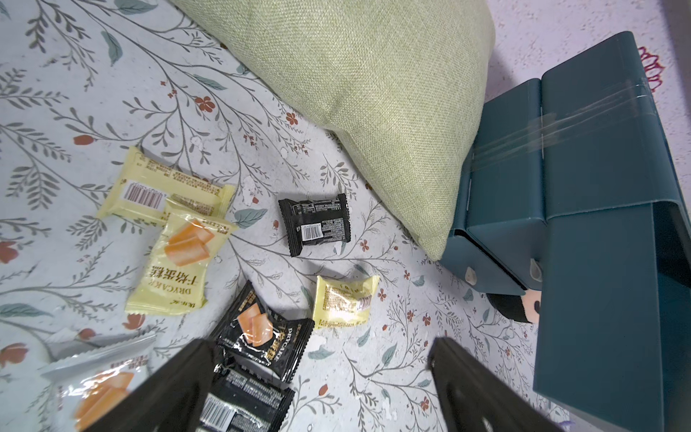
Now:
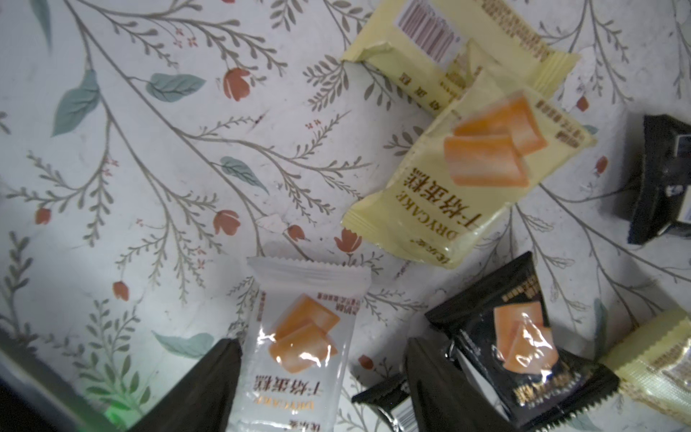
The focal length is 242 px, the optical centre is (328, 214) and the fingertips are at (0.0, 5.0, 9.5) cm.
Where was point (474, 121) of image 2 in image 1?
[177, 235]
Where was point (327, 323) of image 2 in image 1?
[124, 382]
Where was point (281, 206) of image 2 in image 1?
[68, 320]
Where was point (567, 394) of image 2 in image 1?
[292, 341]
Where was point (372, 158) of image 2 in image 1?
[138, 264]
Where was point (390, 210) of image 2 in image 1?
[152, 292]
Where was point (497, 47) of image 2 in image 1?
[189, 194]
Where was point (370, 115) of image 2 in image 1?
[128, 240]
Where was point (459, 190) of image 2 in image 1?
[181, 268]
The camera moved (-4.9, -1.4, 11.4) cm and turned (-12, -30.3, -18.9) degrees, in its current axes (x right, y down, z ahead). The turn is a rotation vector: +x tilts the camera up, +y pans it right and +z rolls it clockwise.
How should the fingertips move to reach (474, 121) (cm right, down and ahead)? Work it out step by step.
Match in image 1: (177, 235)
Lens distortion: small
With the camera's turn undone = (177, 235) rotated by (12, 30.3, 18.9) degrees = (327, 161)
Parallax in x = 327 − 474 = -147 px
Pixels from centre = 327 − 328 = -1 px
Depth = (focal length × move right − pixels from centre × move ahead) ÷ parallax = (242 × (-4.9) − (-1) × 11.4) ÷ (-147) = (-1185.8 − (-11.4)) ÷ (-147) = -1174.4 ÷ (-147) = 8.0 cm
Right of the camera ≈ 4.9 cm
Down from the camera ≈ -2.9 cm
Offset = (right, down, depth) − fingertips = (4.9, -2.9, 8.0) − (0.0, 5.0, 9.5) = (4.9, -7.9, -1.5) cm
Between the fingers? no
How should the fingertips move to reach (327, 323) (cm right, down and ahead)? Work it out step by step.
Match in image 1: (124, 382)
Lens distortion: small, but non-square pixels can throw off triangulation
Depth by eye ≈ 10.1 cm
Right of the camera ≈ -0.1 cm
Down from the camera ≈ 4.3 cm
Offset = (right, down, depth) − fingertips = (-0.1, 4.3, 10.1) − (0.0, 5.0, 9.5) = (-0.1, -0.7, 0.6) cm
Between the fingers? maybe
